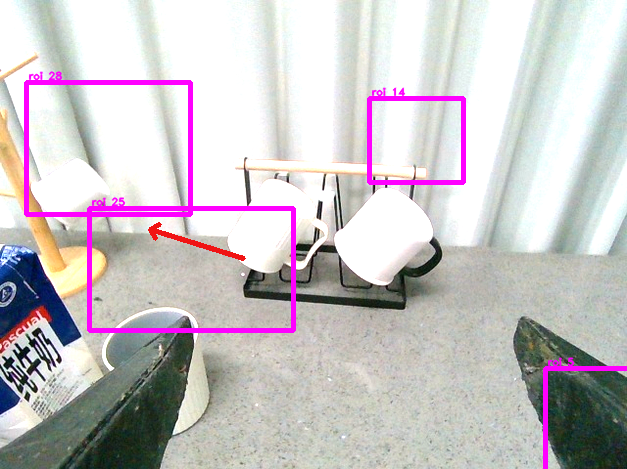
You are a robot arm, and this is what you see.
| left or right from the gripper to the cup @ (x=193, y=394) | left |
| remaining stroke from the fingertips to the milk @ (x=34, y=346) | 5.0 inches |
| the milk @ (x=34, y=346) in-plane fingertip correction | 8.3 inches to the left, then 5.5 inches down |
